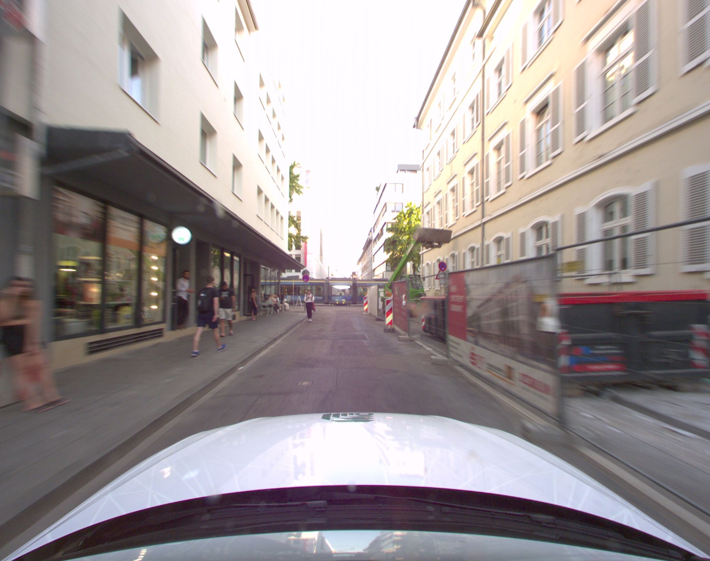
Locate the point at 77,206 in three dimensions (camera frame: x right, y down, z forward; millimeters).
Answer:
(-5040, -1325, 5615)

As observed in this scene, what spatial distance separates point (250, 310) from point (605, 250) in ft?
51.6

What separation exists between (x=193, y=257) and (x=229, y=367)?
6353mm

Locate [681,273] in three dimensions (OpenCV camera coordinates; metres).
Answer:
(6.50, -0.12, 6.59)

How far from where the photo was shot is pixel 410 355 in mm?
7771

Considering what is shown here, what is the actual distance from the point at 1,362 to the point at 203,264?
809 centimetres

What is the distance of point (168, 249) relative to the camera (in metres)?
8.67

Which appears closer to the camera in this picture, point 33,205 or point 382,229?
point 33,205

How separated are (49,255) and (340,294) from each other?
112 ft

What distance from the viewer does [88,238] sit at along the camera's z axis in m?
5.87

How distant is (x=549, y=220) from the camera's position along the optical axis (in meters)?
10.7

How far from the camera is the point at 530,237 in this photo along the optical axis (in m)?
11.8

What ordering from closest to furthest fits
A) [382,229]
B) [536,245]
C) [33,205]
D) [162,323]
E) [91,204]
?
[33,205]
[91,204]
[162,323]
[536,245]
[382,229]

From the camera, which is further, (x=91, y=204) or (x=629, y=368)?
(x=91, y=204)

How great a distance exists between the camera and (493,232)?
1458 centimetres

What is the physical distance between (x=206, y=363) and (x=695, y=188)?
10.1 meters

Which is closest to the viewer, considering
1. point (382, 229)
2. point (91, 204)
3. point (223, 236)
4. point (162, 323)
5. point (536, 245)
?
point (91, 204)

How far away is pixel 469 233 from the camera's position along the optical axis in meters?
17.4

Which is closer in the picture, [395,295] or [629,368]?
[629,368]

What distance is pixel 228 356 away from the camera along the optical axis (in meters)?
6.93

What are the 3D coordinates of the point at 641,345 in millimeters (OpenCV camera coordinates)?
(4301, 978, 4904)

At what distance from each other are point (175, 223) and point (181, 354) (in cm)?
410

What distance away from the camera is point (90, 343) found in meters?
6.05
